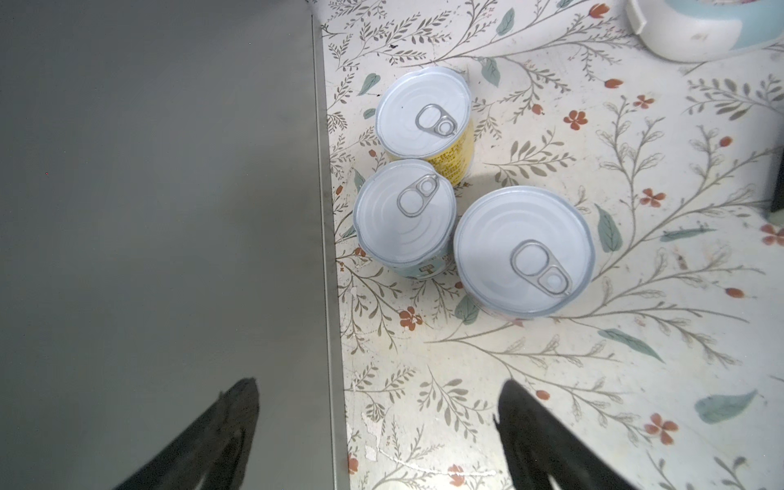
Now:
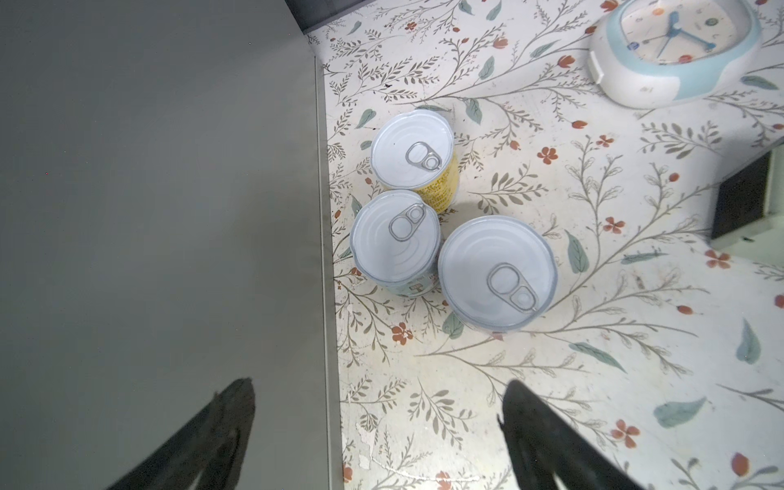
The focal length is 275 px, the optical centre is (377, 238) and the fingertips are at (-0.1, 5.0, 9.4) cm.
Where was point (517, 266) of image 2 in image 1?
[546, 244]
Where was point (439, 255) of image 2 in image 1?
[454, 232]
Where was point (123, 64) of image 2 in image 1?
out of view
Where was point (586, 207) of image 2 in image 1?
[620, 178]
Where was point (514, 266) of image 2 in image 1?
[543, 244]
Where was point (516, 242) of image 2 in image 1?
[545, 217]
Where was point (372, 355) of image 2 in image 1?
[378, 341]
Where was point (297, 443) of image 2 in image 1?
[298, 436]
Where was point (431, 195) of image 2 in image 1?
[444, 165]
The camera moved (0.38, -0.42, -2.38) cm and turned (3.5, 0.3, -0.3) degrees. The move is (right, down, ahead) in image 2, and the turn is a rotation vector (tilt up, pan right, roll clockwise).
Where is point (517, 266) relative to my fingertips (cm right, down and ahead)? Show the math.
Match in image 1: (546, 244)
Lens distortion: small
Without the rotation = (546, 244) rotated by (-3.5, -0.3, 0.3) degrees = (544, 262)
Parallax in x = 544 - 517 = 27 px
Pixels from centre = 544 - 377 = 167 px
Depth = (focal length * move right - pixels from centre * move ahead) / parallax = (275 * 0.38 - 167 * (-2.38)) / 27 = (104.5 - (-397.46)) / 27 = 501.96 / 27 = 18.6 cm
Right of the camera = (x - centre x) * depth / focal length = (517 - 377) * 18.6 / 275 = 9.5 cm
Down from the camera = (y - centre y) * depth / focal length = (266 - 238) * 18.6 / 275 = 1.9 cm
Offset = (right, down, depth) - fingertips = (9.5, 1.9, 18.6) - (-0.1, 5.0, 9.4) = (9.6, -3.1, 9.2) cm
Would the fingertips close on that exact spot? no
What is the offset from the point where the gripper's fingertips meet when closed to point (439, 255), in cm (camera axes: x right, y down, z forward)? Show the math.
Match in image 1: (454, 232)
Lens distortion: small
Without the rotation = (454, 232) rotated by (-3.5, -0.3, 0.3) degrees = (452, 249)
Parallax in x = 452 - 439 = 13 px
Pixels from centre = 452 - 377 = 75 px
Depth = (focal length * move right - pixels from centre * move ahead) / parallax = (275 * 0.38 - 75 * (-2.38)) / 13 = (104.5 - (-178.5)) / 13 = 283 / 13 = 21.8 cm
Right of the camera: about 4.8 cm
Down from the camera: about 1.2 cm
Offset = (right, down, depth) - fingertips = (4.8, 1.2, 21.8) - (-0.1, 5.0, 9.4) = (4.9, -3.8, 12.4) cm
Would the fingertips close on that exact spot? no
